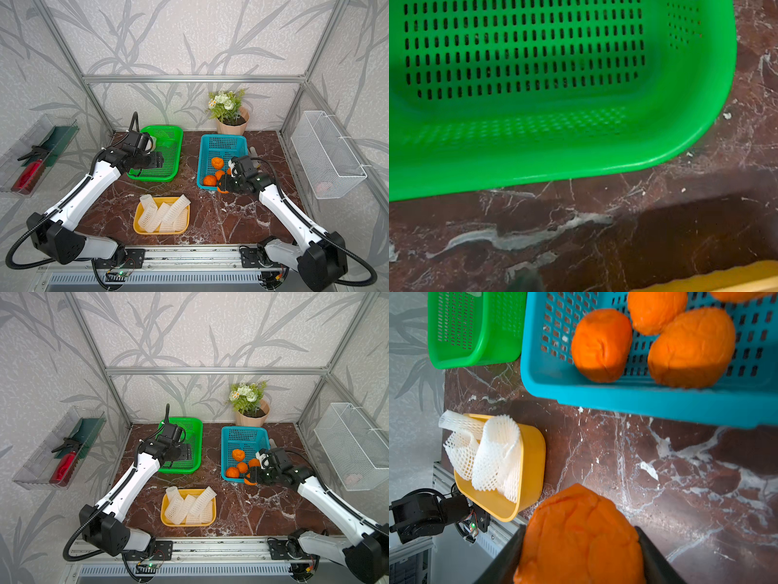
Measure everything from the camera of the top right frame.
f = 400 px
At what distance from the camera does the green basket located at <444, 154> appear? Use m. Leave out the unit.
0.243
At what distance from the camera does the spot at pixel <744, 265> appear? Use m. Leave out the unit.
0.308
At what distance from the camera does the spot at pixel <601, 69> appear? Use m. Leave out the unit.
0.307
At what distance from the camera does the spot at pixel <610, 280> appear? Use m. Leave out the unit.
0.320
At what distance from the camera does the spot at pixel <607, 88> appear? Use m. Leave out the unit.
0.308
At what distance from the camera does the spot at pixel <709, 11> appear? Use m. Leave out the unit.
0.208
